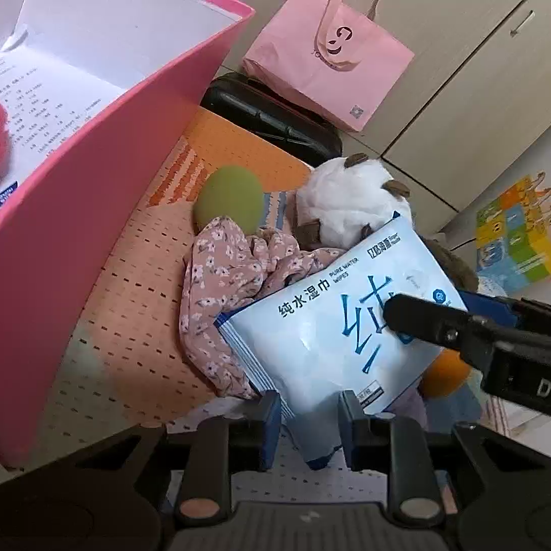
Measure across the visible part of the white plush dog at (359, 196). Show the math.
Physical size: about 7.5 cm
Opposite edges: (297, 218), (401, 183)
Size in the image = sqrt((401 - 297)^2 + (218 - 183)^2) = 110 px
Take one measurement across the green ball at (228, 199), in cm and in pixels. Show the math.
Physical size: about 3.9 cm
Opposite edges: (196, 198), (264, 201)
Size in the image = sqrt((264 - 196)^2 + (201 - 198)^2) = 68 px
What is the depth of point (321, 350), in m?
0.164
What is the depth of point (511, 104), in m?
0.833
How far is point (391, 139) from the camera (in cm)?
95.7
